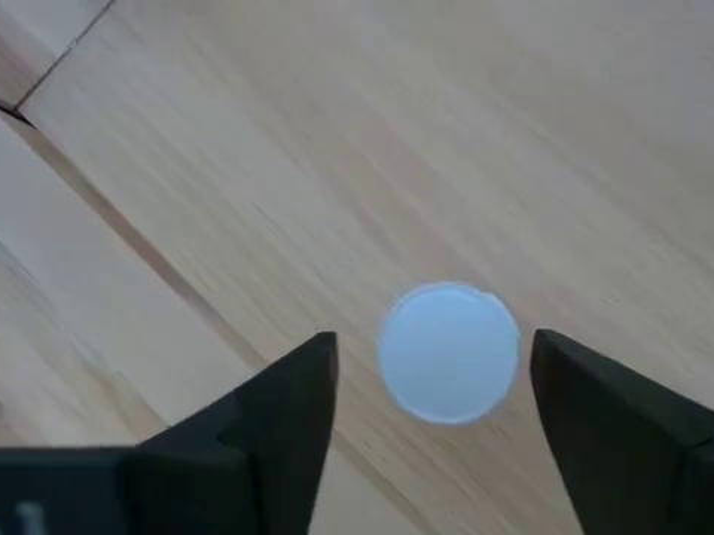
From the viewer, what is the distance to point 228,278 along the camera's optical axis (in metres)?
0.170

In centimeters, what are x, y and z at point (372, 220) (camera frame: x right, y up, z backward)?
(0.6, 1.6, -16.1)

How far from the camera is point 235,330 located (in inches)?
6.58

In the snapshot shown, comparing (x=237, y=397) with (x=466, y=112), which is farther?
(x=466, y=112)

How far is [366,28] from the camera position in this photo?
0.570 feet

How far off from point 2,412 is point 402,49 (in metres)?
0.242

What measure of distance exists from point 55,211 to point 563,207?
0.236 metres

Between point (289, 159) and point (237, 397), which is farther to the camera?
point (289, 159)

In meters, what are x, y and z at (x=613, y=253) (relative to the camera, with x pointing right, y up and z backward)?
(0.078, 0.004, -0.141)

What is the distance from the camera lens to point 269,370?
8.4 centimetres

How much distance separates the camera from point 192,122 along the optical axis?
18.3cm

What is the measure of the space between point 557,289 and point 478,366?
69 millimetres

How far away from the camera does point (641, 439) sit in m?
0.063

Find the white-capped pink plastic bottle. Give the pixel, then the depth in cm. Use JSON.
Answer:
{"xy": [448, 352], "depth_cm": 8.9}

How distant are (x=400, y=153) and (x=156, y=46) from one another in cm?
10.8

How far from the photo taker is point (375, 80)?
169 millimetres

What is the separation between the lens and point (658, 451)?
0.060 metres

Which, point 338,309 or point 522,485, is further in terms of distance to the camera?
point 338,309
